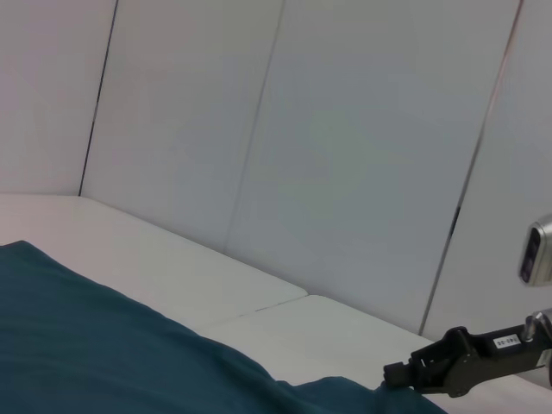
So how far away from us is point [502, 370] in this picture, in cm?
Point [502, 370] is at a depth of 50.0 cm.
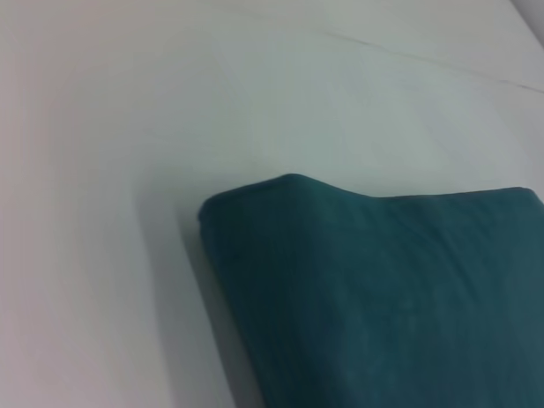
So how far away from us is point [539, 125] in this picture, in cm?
Point [539, 125] is at a depth of 58.9 cm.
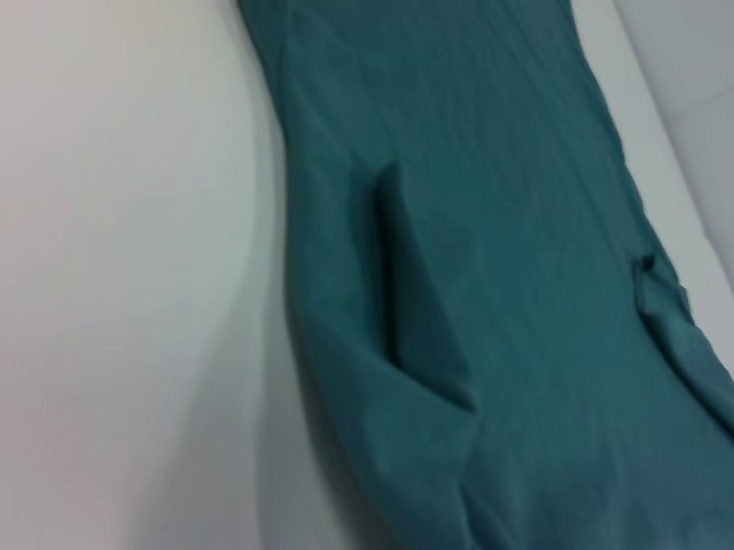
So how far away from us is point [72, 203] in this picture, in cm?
Point [72, 203] is at a depth of 18.7 cm.
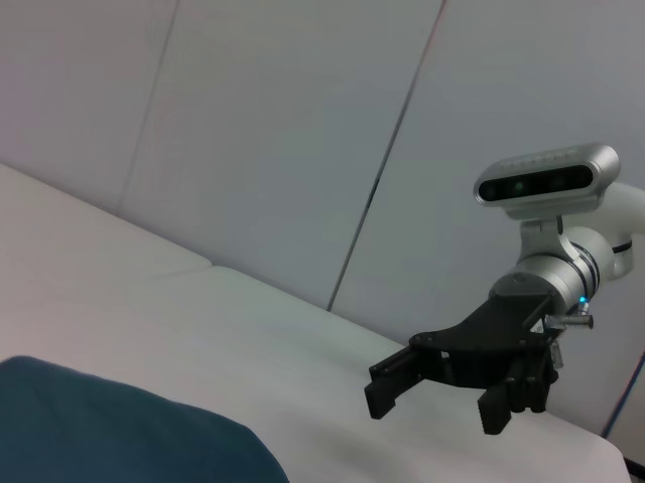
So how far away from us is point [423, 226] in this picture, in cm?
Point [423, 226] is at a depth of 84.9 cm.
